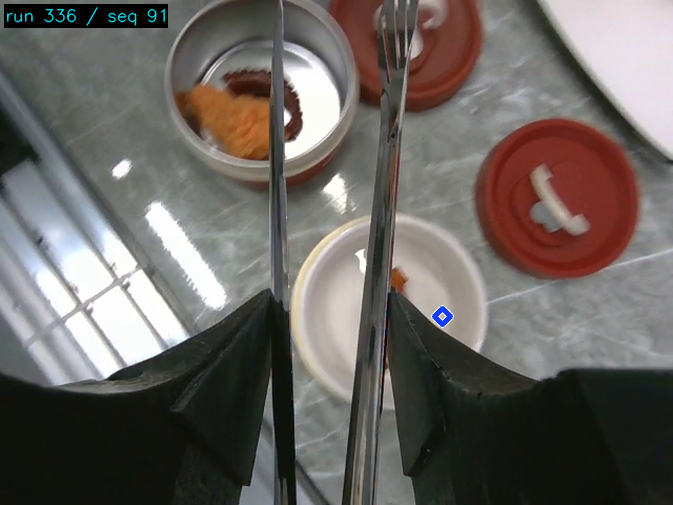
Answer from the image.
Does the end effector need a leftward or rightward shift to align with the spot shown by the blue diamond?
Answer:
Right
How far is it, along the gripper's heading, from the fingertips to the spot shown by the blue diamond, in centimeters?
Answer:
6.1cm
